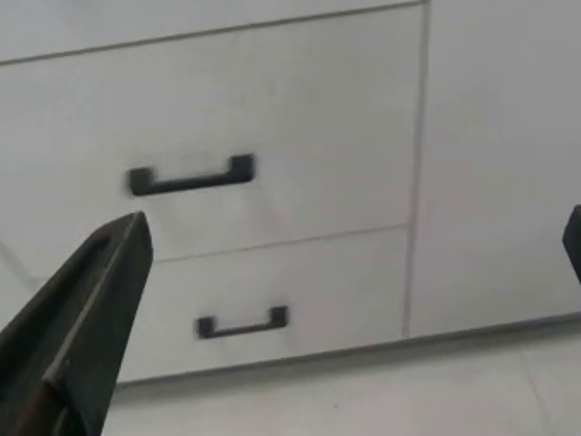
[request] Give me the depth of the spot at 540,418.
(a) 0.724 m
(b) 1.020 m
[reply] a
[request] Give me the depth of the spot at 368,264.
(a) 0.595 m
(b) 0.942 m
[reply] a
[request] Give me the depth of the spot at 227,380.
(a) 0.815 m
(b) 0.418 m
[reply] a
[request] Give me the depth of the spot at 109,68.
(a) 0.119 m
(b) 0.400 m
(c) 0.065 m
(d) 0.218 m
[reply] b
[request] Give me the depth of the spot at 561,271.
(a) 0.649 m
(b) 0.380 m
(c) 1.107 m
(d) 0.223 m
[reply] a
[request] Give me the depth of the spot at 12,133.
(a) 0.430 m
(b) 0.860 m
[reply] a
